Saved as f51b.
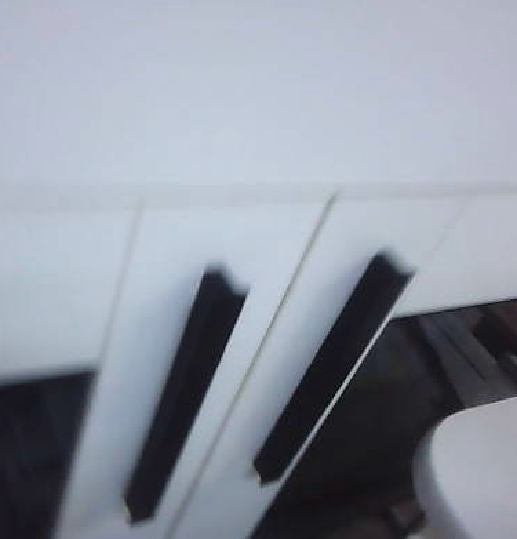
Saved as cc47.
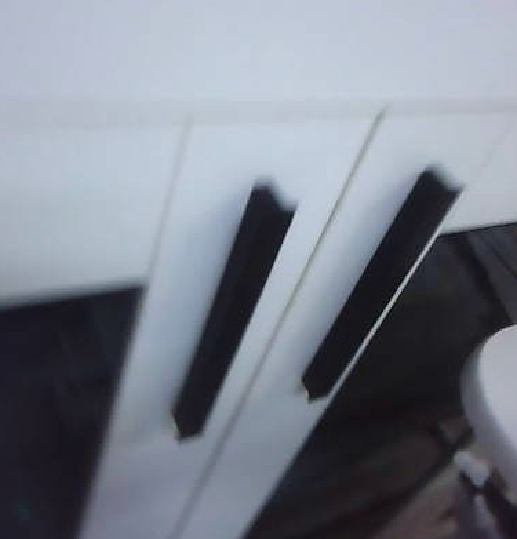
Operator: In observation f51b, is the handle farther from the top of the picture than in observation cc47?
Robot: yes
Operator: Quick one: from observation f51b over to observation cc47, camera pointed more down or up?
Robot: down
